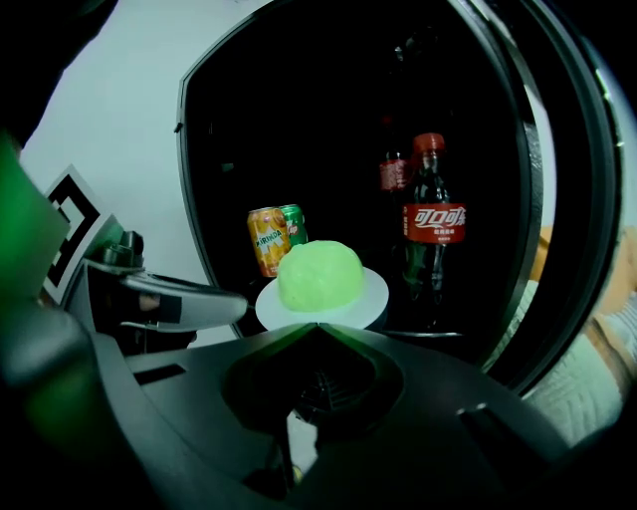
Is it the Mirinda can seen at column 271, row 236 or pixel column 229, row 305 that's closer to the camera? pixel column 229, row 305
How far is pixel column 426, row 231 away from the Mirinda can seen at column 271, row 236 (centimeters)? 20.3
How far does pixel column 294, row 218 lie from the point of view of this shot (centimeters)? 28.5
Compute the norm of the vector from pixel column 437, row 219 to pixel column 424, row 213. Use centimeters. 1.2
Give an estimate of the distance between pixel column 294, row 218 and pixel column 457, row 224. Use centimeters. 25.2
